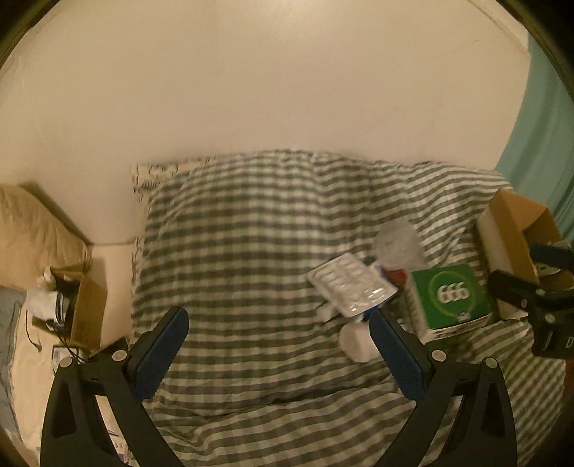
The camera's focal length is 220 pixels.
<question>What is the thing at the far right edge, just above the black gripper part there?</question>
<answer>An open cardboard box.</answer>
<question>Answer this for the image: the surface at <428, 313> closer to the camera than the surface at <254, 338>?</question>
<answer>Yes</answer>
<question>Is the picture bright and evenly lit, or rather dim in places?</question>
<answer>Rather dim in places.</answer>
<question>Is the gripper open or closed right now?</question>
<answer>It's open.</answer>
